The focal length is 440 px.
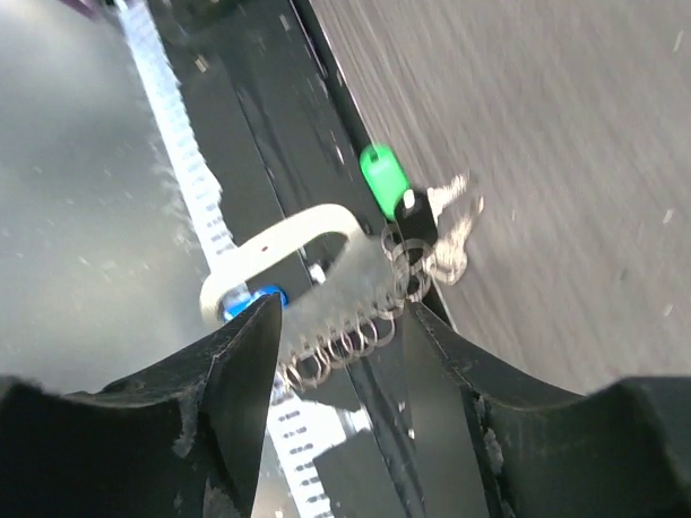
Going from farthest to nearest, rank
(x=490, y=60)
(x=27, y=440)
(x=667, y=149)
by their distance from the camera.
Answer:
(x=490, y=60)
(x=667, y=149)
(x=27, y=440)

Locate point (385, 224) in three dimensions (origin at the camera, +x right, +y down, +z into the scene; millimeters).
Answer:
(25, -22, 278)

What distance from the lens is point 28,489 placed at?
0.038 m

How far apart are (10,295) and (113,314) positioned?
0.109 metres

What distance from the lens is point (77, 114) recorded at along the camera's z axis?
1.165ft

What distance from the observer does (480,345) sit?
25.7cm

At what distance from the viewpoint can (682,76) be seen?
0.233m

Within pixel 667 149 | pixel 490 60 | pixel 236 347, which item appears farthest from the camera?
pixel 490 60

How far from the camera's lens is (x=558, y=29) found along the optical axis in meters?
0.252

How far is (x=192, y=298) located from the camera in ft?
1.028

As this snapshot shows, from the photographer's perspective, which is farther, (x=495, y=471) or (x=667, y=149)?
(x=667, y=149)

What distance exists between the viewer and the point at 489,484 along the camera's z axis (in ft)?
0.213

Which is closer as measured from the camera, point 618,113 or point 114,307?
point 618,113

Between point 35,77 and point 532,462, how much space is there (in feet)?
1.520

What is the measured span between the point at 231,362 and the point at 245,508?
0.130 ft

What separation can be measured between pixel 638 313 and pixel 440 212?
11.9 centimetres

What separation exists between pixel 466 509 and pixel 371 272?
0.198 m

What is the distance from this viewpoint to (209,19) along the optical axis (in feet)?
1.050

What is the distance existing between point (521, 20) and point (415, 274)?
16.3 centimetres

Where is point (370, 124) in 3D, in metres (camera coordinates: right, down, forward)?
(0.016, -0.086, 0.283)

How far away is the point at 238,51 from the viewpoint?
31.3 centimetres

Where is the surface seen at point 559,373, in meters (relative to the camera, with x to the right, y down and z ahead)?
(0.118, 0.064, 0.243)

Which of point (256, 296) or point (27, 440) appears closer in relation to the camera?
point (27, 440)
